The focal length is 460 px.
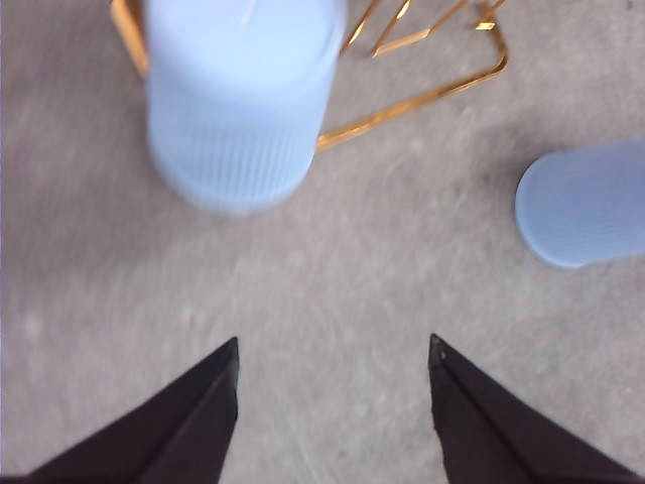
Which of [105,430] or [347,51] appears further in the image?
[347,51]

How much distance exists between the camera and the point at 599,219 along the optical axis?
0.269 m

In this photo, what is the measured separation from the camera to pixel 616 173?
0.839ft

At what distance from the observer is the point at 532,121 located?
0.334 m

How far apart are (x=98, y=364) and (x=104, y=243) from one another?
6.7 cm

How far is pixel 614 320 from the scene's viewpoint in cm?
34.1

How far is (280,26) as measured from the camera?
0.143m

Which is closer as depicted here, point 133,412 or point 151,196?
point 133,412

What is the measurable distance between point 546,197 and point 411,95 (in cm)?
11.2

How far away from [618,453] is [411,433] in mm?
164

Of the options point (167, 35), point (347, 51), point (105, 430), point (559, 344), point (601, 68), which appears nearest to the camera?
point (105, 430)

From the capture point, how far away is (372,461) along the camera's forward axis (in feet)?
0.942

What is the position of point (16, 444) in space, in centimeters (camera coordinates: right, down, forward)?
(-16.8, 10.7, 24.0)

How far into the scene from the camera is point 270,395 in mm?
275

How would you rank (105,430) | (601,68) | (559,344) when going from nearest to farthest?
(105,430)
(559,344)
(601,68)

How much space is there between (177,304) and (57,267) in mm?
66

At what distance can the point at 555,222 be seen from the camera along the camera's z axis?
29.9 centimetres

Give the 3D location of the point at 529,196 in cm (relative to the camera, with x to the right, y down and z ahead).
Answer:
(13.3, -3.1, 31.6)

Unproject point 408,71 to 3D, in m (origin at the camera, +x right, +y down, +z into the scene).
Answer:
(0.050, -0.115, 0.311)

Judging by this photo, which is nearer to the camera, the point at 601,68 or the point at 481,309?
the point at 481,309

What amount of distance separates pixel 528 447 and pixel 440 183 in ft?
0.819

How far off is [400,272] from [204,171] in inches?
5.90

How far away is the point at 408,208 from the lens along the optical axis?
0.306m
